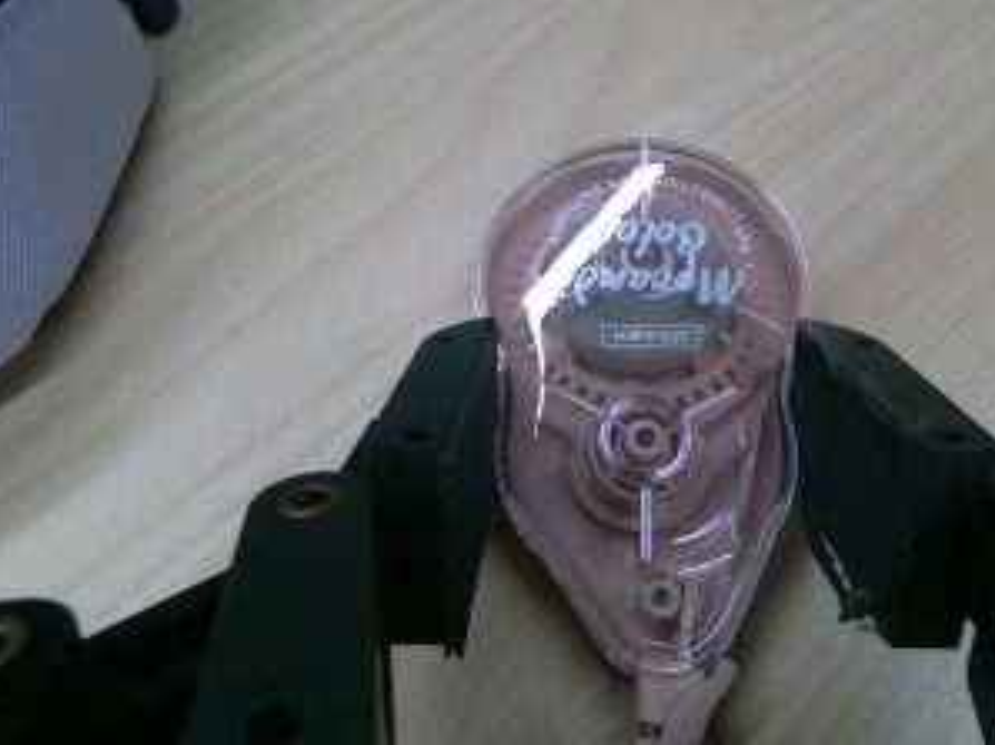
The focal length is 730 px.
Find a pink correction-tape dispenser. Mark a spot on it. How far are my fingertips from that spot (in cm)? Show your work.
Where the fingertips would meet: at (646, 392), depth ≈ 11.4 cm
Pink correction-tape dispenser: at (639, 282), depth ≈ 9.8 cm
Ahead = object depth - fingertip depth = 9.8 - 11.4 = -1.6 cm
Right of the fingertips ≈ -0.2 cm
Down from the fingertips ≈ -1.6 cm
Distance = sqrt(ahead^2 + right^2 + down^2) = sqrt((-1.6)^2 + (-0.2)^2 + (-1.6)^2) = 2.3 cm
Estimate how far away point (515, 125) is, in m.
0.143
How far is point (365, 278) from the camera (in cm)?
12.6
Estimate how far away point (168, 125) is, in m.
0.145
